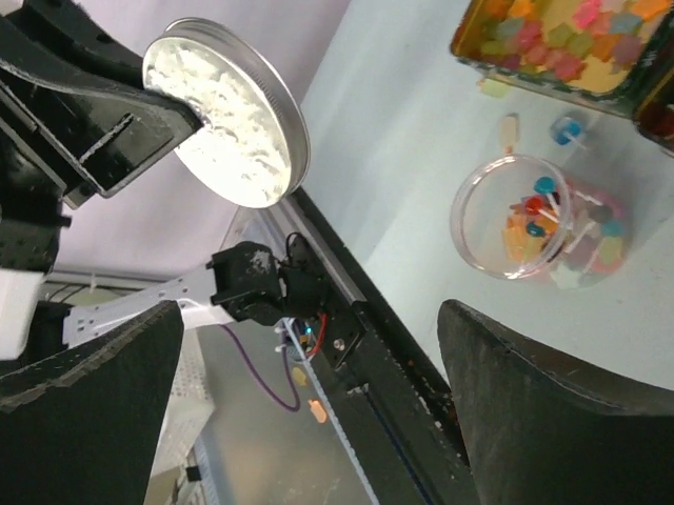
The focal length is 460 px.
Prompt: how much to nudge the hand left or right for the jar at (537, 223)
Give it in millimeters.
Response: 178 mm right.

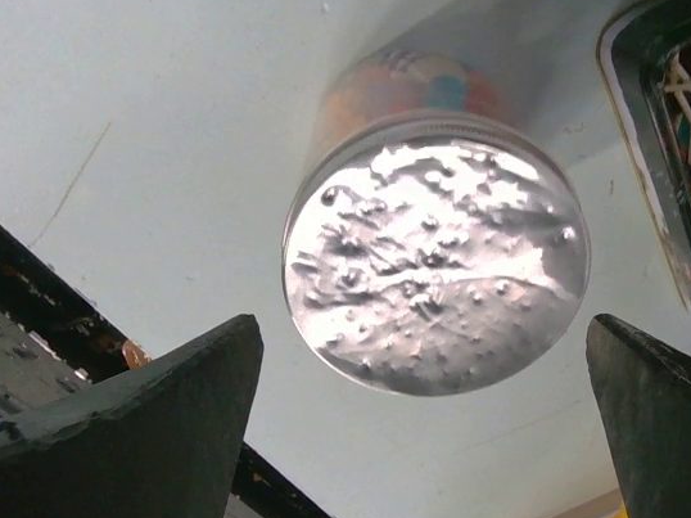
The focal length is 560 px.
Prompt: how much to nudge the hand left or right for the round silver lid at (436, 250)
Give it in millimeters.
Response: 4 mm right.

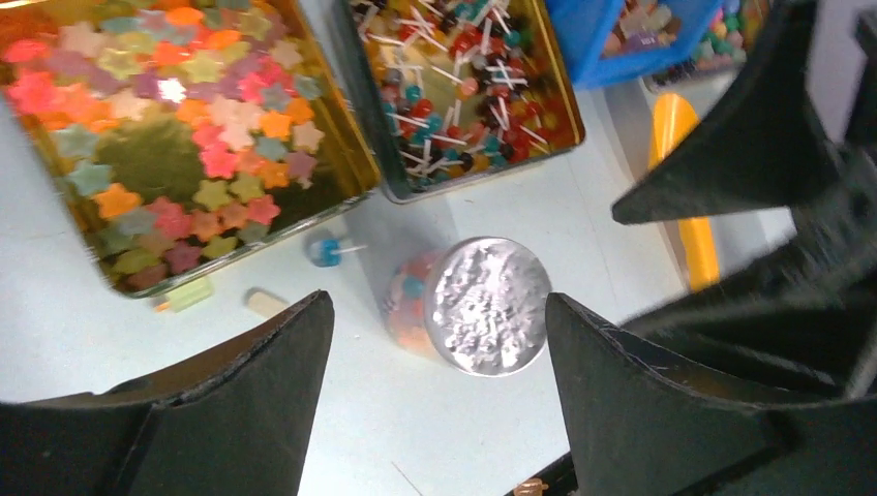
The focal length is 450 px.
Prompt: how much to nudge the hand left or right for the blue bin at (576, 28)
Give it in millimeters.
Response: 114 mm right.

